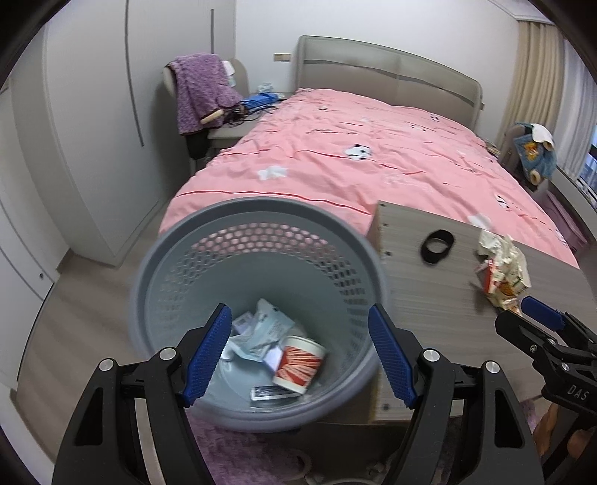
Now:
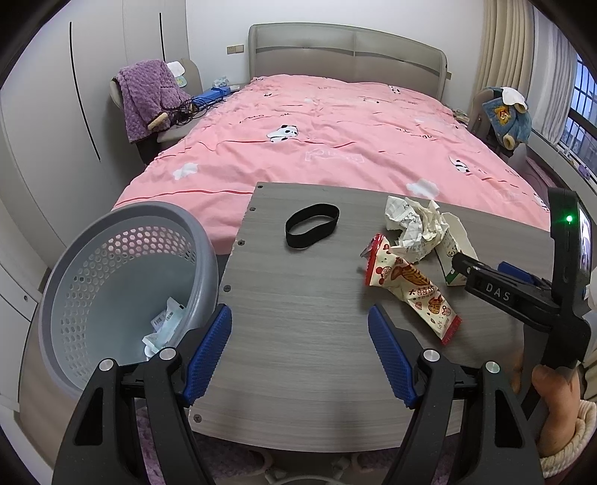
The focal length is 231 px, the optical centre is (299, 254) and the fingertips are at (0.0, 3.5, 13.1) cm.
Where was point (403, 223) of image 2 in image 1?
[492, 250]
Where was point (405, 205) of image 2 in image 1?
[493, 237]
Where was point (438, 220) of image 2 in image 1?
[511, 249]
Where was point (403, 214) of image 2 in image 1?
[492, 243]
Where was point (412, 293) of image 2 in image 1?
[504, 300]
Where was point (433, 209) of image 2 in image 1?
[508, 241]
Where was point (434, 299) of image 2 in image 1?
[514, 306]
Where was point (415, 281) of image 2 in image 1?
[506, 292]
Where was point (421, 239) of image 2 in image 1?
[502, 262]
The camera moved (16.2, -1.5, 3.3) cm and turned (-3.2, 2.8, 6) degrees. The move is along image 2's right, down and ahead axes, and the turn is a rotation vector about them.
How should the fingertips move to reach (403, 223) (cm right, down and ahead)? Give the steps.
In image 1: (492, 250)
Lens distortion: too large to triangulate
Depth by eye ~ 23.3 cm
Right of the camera ~ 11.4 cm
Down from the camera ~ -3.4 cm
From the fingertips = (right, down, depth) - fingertips = (11.4, -3.4, 23.3) - (0.0, 3.5, 13.1) = (11.4, -6.9, 10.2) cm
Is that point where the fingertips would close? no
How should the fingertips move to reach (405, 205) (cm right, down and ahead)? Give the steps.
In image 1: (493, 237)
Lens distortion: too large to triangulate
Depth by eye ~ 23.7 cm
Right of the camera ~ 11.9 cm
Down from the camera ~ -5.7 cm
From the fingertips = (right, down, depth) - fingertips = (11.9, -5.7, 23.7) - (0.0, 3.5, 13.1) = (11.9, -9.2, 10.6) cm
Is that point where the fingertips would close? no
